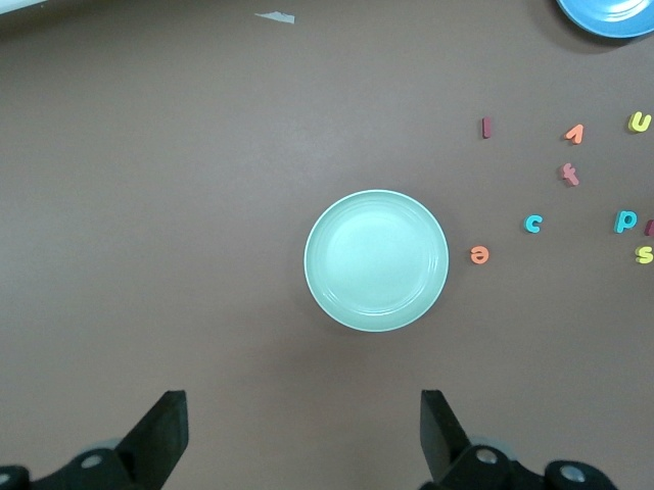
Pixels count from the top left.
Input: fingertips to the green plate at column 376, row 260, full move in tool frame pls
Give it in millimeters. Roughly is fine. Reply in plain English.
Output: About 75 mm to the right, 11 mm up and 401 mm forward.
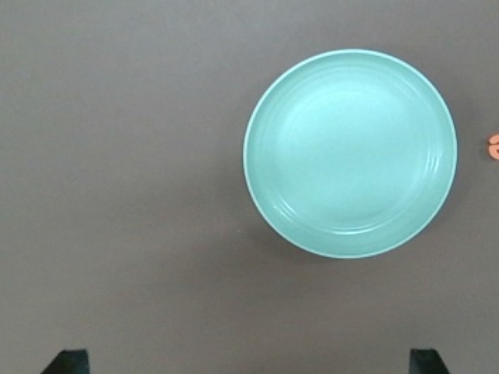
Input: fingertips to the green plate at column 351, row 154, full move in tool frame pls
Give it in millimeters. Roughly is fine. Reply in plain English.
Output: About 73 mm to the right, 33 mm up and 361 mm forward.
